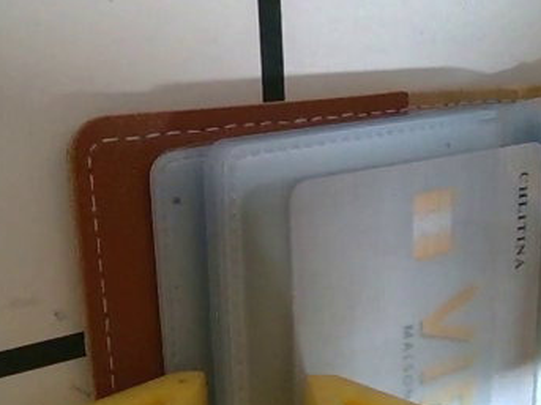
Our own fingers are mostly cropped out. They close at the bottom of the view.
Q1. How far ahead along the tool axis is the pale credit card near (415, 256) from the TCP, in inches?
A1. That'd be 0.6 inches.

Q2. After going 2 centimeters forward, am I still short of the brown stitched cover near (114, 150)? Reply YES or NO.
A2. NO.

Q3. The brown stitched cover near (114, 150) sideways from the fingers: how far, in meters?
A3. Estimate: 0.019 meters to the left.

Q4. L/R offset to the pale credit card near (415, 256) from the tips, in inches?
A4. I'd say 1.0 inches to the right.

